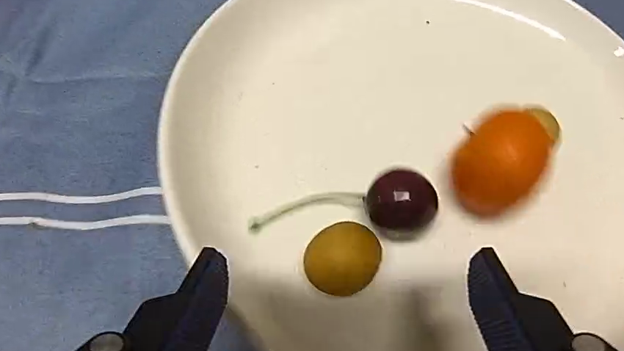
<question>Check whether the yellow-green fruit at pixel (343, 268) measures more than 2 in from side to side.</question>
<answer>No</answer>
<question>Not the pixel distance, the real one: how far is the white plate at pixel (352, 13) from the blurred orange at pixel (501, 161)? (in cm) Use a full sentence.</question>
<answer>The blurred orange at pixel (501, 161) lies at a distance from the white plate at pixel (352, 13) of about 13 cm.</answer>
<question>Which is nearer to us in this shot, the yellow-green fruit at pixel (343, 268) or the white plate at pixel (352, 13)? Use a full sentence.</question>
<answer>The nearer to the camera, of the yellow-green fruit at pixel (343, 268) and the white plate at pixel (352, 13), is the yellow-green fruit.</answer>
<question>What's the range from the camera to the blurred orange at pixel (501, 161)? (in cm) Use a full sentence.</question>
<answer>Along the camera's viewing axis, the blurred orange at pixel (501, 161) is 16 cm out.</answer>
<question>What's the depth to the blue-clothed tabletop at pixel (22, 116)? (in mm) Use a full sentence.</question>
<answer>Along the camera's viewing axis, the blue-clothed tabletop at pixel (22, 116) is 200 mm out.</answer>
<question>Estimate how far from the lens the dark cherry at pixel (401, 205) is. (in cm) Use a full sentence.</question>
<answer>From where the picture was taken, the dark cherry at pixel (401, 205) is about 16 cm away.</answer>
